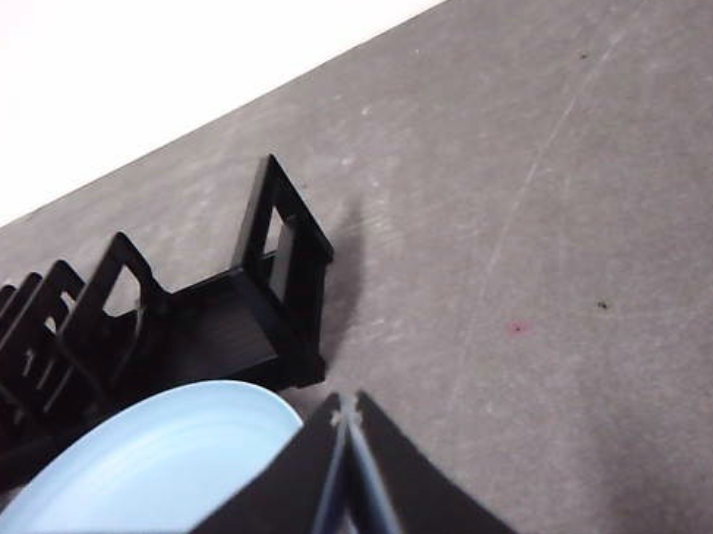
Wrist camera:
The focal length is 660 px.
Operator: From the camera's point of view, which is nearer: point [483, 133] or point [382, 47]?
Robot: Point [483, 133].
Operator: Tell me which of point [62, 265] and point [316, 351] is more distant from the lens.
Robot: Point [62, 265].
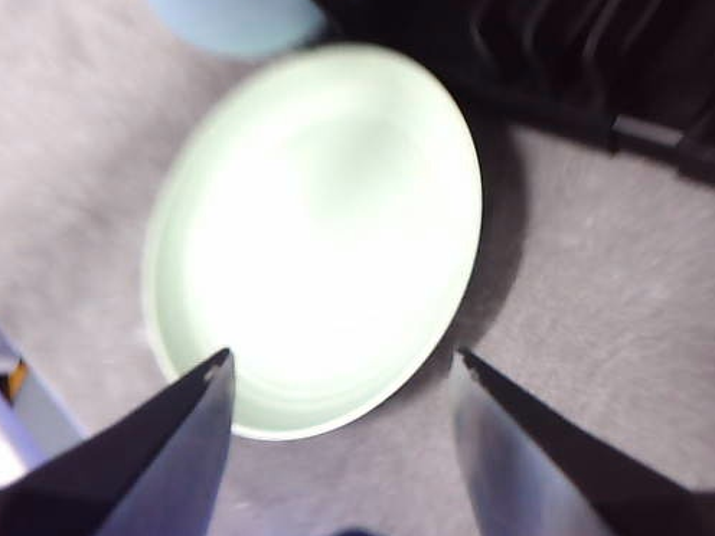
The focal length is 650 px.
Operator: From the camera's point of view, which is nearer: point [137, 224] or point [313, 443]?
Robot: Point [313, 443].
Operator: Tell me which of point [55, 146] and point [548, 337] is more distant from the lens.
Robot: Point [55, 146].
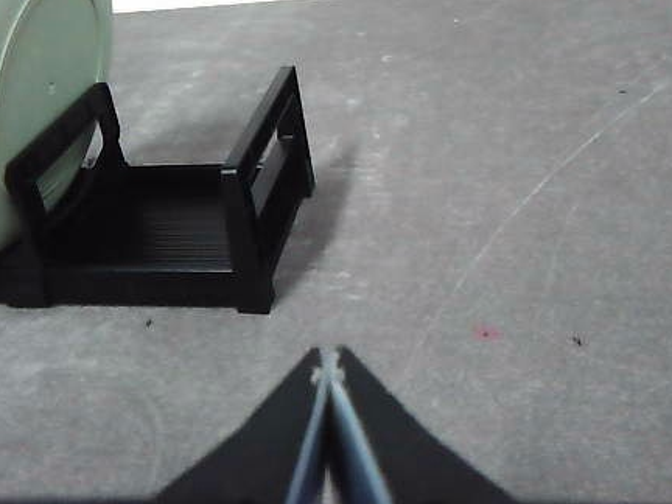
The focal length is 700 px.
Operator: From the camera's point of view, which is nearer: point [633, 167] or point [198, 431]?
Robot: Point [198, 431].
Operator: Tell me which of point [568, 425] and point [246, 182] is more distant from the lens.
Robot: Point [246, 182].
